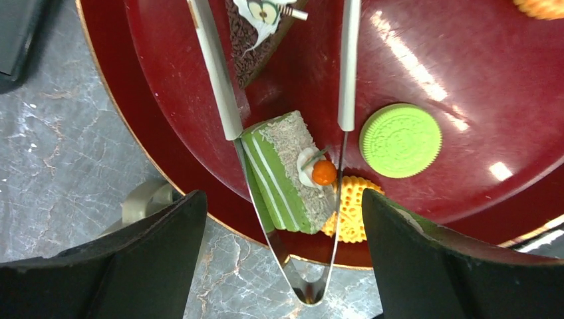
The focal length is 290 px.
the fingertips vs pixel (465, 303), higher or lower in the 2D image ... higher
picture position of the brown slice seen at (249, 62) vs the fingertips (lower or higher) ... higher
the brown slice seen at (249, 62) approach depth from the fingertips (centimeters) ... 4.5
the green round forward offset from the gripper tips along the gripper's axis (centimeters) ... 3.5
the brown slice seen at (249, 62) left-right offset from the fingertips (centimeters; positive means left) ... +1.6
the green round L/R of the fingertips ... right
